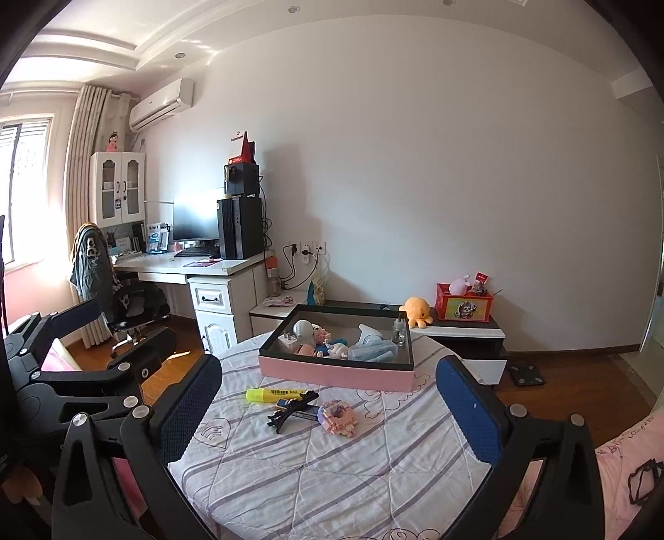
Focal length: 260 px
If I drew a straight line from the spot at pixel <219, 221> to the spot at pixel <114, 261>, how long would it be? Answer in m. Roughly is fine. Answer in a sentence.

It's about 1.2 metres.

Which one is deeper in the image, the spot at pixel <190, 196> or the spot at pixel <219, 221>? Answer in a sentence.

It would be the spot at pixel <190, 196>.

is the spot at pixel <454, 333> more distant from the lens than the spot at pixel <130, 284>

no

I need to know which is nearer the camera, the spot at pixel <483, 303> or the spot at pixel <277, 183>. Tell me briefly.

Going with the spot at pixel <483, 303>.

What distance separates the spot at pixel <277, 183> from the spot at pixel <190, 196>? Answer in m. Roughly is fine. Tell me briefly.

approx 0.7 metres

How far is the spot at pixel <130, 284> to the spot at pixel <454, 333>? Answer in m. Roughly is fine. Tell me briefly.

Roughly 2.1 metres.

